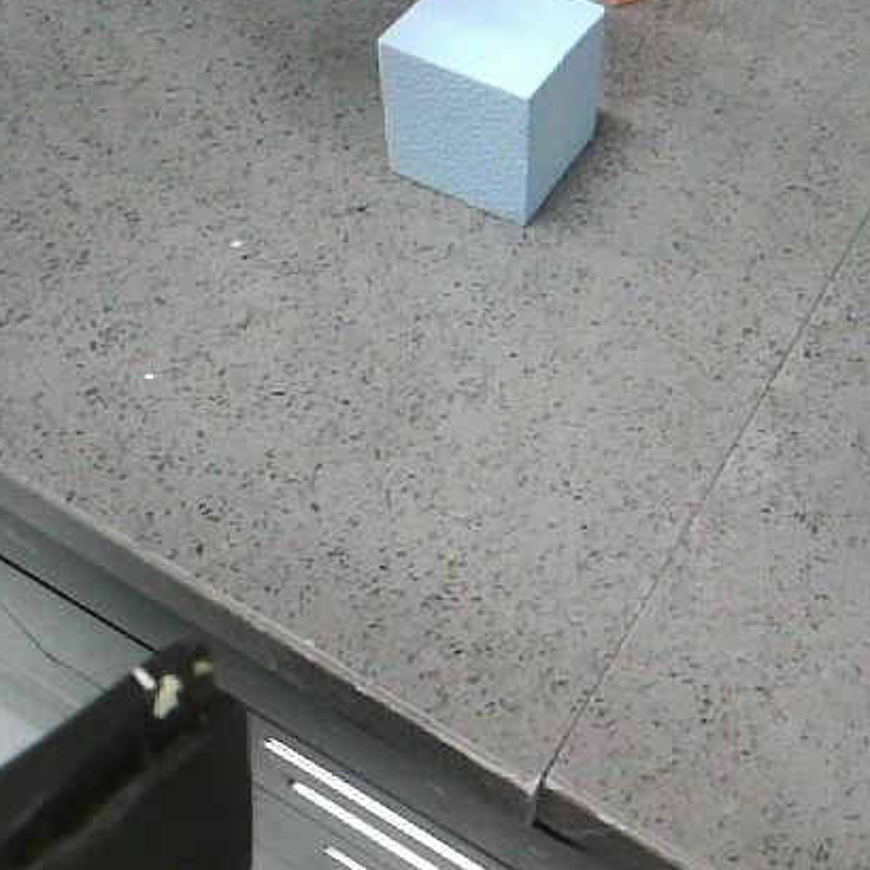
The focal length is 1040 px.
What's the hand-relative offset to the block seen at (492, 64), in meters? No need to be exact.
About 0.03 meters to the left, 0.06 meters up and 0.28 meters forward.

